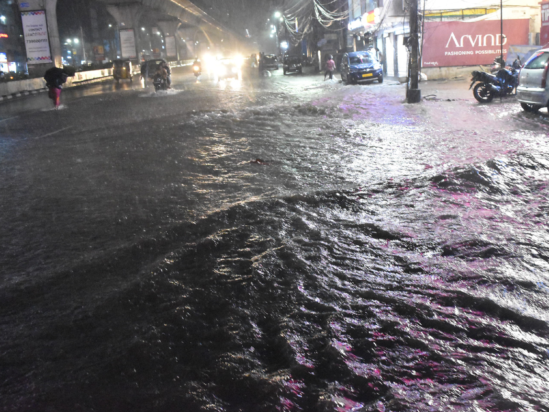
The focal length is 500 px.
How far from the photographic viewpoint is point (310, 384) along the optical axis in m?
2.77

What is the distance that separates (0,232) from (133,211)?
4.67 ft

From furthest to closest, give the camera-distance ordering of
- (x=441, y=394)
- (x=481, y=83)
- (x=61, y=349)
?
(x=481, y=83) > (x=61, y=349) > (x=441, y=394)

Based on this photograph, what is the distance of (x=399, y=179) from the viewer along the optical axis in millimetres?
6908

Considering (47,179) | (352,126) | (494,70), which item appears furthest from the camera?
(494,70)

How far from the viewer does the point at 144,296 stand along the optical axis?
3.85m

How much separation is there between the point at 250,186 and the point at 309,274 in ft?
9.85

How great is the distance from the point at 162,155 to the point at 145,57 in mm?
65982

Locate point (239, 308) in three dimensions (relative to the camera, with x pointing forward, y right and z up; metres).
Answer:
(3.65, -0.26, -0.75)

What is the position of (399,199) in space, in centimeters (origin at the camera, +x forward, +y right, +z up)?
(606, 152, 8)

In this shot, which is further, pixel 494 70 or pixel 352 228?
pixel 494 70

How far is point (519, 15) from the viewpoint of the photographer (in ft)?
96.5

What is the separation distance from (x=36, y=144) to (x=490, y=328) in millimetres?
10711

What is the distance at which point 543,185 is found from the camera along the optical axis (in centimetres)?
647

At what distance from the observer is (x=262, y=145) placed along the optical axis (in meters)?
10.2

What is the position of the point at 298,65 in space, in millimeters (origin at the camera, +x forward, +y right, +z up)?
(47478, 2331, 13414)

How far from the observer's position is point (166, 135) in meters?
11.7

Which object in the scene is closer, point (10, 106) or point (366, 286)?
point (366, 286)

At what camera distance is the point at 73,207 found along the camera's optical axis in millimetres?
6289

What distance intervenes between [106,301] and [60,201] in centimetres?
327

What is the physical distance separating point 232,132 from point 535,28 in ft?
84.3

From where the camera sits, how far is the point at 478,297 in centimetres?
365

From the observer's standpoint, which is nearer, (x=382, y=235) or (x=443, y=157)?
(x=382, y=235)
